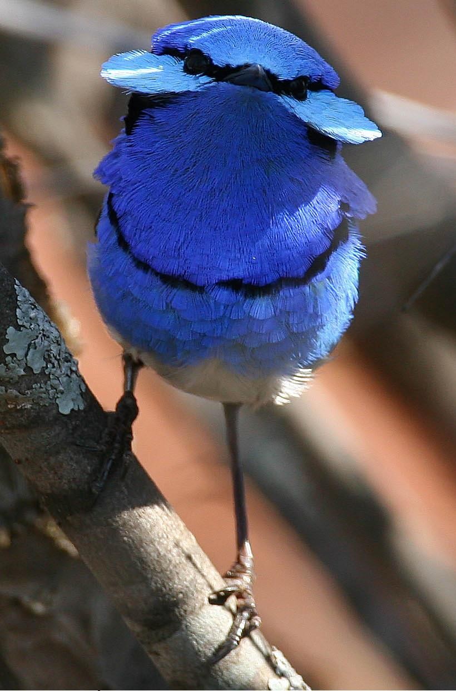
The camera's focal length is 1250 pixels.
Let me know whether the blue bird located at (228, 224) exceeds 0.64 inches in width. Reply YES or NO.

YES

